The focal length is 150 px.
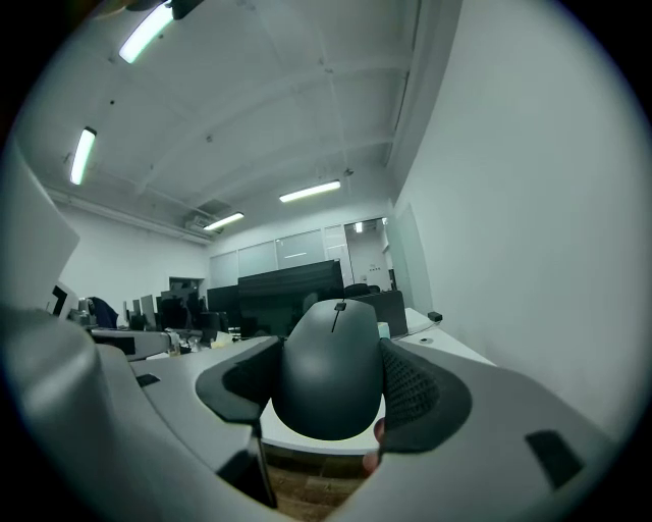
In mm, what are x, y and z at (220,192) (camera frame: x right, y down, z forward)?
(-2689, -1741, 3203)

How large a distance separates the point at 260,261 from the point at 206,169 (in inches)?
104.93

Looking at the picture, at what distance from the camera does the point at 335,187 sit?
2.993 metres

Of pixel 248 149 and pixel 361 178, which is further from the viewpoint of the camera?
pixel 361 178

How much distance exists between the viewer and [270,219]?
13.584 ft

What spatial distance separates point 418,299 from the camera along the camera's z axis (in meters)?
2.473

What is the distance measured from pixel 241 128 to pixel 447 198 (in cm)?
341.4

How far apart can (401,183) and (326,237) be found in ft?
7.489

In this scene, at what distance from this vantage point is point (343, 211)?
3.821 metres

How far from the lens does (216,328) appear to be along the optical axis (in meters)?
1.038

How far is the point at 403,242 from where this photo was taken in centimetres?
265.7

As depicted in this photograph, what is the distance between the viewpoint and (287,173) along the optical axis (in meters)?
3.555

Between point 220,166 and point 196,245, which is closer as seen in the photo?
point 220,166

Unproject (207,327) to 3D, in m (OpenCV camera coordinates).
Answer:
(-1.025, 0.560, 1.051)

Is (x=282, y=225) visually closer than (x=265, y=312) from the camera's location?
No

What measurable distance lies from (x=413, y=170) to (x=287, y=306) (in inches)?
103.91

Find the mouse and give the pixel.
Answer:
(331, 368)

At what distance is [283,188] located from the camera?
4.131 m
